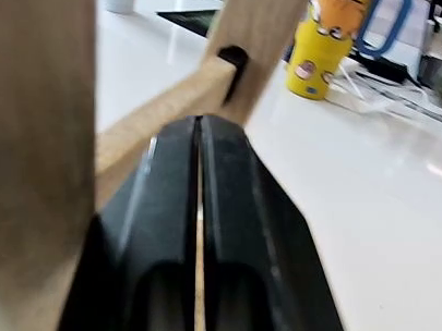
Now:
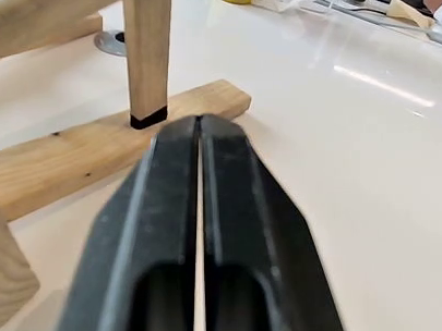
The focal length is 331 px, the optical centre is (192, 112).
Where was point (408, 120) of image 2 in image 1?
out of view
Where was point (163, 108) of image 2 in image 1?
hidden
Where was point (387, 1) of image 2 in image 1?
out of view
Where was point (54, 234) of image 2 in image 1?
out of view
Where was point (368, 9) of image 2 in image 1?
out of view
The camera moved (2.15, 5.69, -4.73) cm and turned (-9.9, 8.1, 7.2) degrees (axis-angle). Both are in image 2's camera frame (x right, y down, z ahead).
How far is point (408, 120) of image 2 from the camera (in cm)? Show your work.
In image 1: out of view, so can't triangulate
Estimated depth: about 36.3 cm
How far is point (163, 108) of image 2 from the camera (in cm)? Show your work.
In image 1: hidden, so can't triangulate
Estimated depth: about 22.1 cm
